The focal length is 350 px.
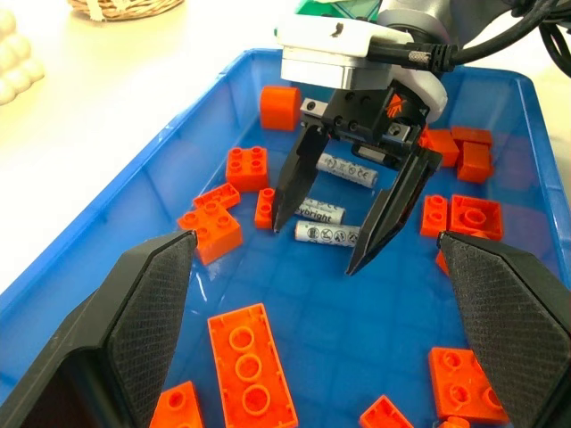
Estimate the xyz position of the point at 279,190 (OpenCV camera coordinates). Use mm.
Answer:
(-2, -20, 229)

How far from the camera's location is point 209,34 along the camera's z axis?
487 mm

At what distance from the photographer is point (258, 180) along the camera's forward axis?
257 millimetres

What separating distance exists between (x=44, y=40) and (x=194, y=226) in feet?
1.555

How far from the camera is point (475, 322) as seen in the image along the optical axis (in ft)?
0.275

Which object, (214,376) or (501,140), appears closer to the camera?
(214,376)

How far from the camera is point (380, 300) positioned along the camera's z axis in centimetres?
20.1

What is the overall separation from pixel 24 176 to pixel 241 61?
8.23 inches

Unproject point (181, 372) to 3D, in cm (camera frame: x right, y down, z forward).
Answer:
(-5.1, 7.7, 17.9)

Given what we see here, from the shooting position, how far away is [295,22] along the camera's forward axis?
5.82 inches

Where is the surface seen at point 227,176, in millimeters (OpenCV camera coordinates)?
(-40, -32, 254)

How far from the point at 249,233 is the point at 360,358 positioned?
106mm

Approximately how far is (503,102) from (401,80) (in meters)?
0.139

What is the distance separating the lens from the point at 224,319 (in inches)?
7.26

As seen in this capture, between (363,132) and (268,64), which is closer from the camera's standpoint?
(363,132)

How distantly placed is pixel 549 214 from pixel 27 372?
20.4cm

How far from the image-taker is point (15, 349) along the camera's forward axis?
0.150 meters

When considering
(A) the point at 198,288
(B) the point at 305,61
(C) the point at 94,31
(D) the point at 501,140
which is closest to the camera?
(B) the point at 305,61

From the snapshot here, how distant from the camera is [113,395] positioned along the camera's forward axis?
2.38 inches

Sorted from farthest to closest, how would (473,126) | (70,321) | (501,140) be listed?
1. (473,126)
2. (501,140)
3. (70,321)

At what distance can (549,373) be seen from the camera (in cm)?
6.0

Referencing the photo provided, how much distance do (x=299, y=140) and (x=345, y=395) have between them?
0.147 meters

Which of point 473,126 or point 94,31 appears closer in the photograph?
point 473,126
